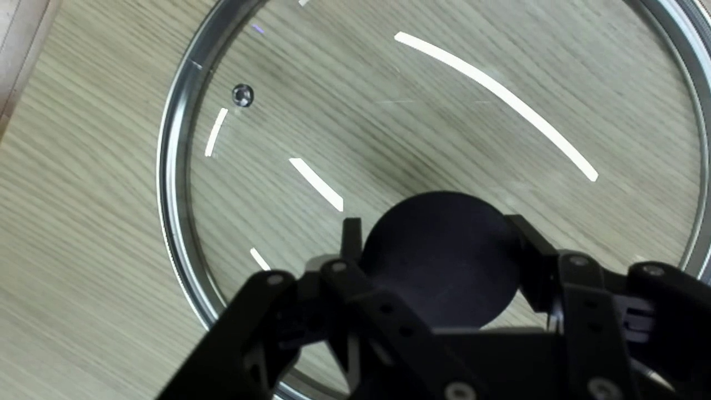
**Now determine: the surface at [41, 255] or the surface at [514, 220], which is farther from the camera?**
the surface at [41, 255]

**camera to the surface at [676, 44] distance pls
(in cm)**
17.7 cm

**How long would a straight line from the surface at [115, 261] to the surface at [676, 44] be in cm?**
30.5 cm

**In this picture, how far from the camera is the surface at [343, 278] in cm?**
11.8 cm

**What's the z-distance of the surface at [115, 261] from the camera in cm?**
23.9 cm

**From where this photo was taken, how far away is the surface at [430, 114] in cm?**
19.7 cm

